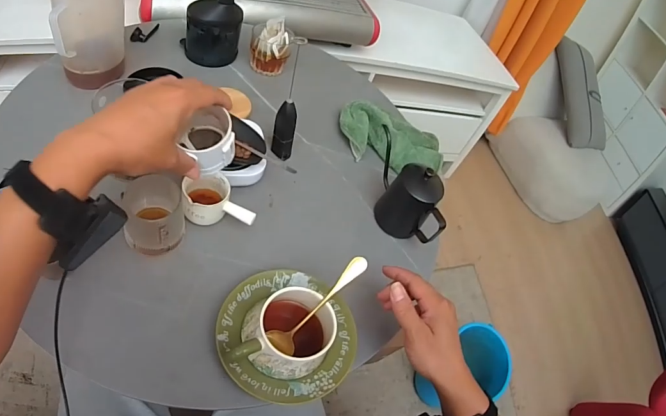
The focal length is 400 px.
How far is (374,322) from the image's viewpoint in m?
0.50

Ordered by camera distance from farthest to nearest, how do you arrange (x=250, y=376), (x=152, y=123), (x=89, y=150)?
1. (x=250, y=376)
2. (x=152, y=123)
3. (x=89, y=150)

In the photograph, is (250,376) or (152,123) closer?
(152,123)

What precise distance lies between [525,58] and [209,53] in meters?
1.49

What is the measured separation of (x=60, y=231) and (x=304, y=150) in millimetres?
446

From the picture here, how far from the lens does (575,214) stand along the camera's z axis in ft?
6.01

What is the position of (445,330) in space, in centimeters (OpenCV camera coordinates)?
(12.4, 12.9, 39.3)

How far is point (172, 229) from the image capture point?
1.442 ft

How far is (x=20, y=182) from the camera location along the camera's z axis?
21.6 centimetres

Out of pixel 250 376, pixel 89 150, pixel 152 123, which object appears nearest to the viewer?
pixel 89 150

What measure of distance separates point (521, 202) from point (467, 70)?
2.643 ft

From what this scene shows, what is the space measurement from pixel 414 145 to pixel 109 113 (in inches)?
21.38

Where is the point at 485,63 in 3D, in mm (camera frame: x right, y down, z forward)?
(592, -504, 1320)

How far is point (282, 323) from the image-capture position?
0.43 metres

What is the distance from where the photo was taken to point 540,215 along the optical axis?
1.78 m

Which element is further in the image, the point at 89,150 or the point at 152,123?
the point at 152,123

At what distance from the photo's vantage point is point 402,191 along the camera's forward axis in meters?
0.57

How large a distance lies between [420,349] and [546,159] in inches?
65.64

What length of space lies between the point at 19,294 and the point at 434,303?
38.4cm

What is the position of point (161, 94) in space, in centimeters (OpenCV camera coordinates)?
(-13.9, -9.3, 29.3)

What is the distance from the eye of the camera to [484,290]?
56.03 inches

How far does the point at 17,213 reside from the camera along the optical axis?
205 mm
